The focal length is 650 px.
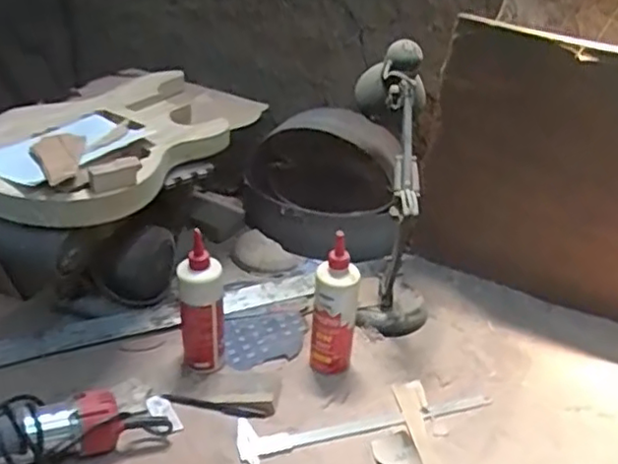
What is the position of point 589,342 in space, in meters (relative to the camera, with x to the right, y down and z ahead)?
(0.478, 0.187, 1.120)

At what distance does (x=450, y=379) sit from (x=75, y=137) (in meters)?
0.683

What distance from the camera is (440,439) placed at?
3.078ft

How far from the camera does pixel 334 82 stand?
1287mm

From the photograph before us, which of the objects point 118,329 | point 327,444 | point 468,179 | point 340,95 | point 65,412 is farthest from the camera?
point 340,95

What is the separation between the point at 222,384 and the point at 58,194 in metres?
0.379

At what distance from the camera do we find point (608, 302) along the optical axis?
3.806ft

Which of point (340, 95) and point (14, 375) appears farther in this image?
point (340, 95)

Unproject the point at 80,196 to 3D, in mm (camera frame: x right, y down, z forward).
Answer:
(-289, -45, 815)

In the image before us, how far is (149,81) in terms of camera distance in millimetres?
1165

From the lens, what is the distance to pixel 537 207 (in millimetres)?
1134

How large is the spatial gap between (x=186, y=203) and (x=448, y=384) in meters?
0.651

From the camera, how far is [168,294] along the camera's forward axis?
112.0cm

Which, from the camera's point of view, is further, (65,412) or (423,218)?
(423,218)

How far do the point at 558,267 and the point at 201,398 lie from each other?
663mm

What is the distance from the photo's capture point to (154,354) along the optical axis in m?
1.028

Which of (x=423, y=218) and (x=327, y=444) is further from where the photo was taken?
(x=423, y=218)

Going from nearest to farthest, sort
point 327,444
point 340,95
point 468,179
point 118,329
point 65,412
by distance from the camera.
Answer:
1. point 65,412
2. point 327,444
3. point 118,329
4. point 468,179
5. point 340,95

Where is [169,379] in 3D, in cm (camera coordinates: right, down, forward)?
(-21.0, 22.2, 98.1)

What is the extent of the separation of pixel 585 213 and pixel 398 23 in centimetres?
46.1

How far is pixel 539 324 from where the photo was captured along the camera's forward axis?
3.795ft

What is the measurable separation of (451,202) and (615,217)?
0.911 ft

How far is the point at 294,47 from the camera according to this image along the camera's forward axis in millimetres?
1341
